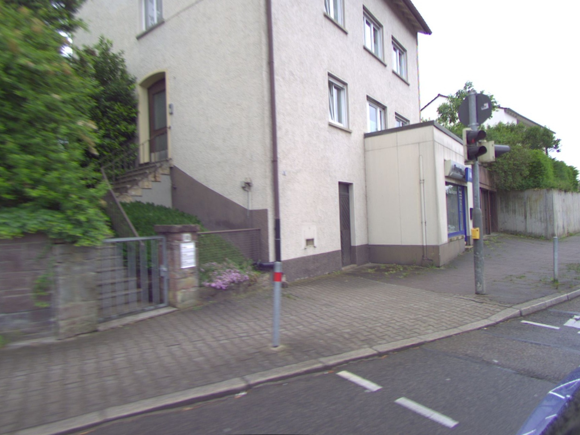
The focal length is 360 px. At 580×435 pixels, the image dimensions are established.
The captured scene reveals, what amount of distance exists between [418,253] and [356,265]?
1.82 m

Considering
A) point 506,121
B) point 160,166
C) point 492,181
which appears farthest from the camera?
point 506,121

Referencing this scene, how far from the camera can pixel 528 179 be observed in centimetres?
2070

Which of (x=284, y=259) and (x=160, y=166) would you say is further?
(x=160, y=166)

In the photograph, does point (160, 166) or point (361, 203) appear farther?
point (361, 203)

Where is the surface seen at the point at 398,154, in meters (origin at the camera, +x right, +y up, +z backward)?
(3.16, 1.79, -10.73)

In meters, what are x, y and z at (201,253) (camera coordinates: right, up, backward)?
(-1.68, -0.65, -6.74)

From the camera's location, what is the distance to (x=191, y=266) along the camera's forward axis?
570cm

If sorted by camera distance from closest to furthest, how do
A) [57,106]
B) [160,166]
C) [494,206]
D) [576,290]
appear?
[57,106] → [576,290] → [160,166] → [494,206]

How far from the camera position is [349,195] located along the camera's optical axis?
10.6 meters

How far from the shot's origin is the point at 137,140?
10.2 metres

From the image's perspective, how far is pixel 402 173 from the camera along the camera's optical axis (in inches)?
420

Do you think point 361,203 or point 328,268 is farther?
point 361,203

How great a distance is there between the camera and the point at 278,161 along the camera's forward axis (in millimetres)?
7555

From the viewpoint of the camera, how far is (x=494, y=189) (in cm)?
2139

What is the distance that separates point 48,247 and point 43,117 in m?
1.62

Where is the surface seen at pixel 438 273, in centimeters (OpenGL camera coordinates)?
(363, -133, -902)

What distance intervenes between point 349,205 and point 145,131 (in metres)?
6.25

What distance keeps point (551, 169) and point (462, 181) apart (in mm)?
11995

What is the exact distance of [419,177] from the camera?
409 inches

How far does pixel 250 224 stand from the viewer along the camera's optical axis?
7575 millimetres

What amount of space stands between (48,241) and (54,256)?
0.63ft

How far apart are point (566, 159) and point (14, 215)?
102 feet
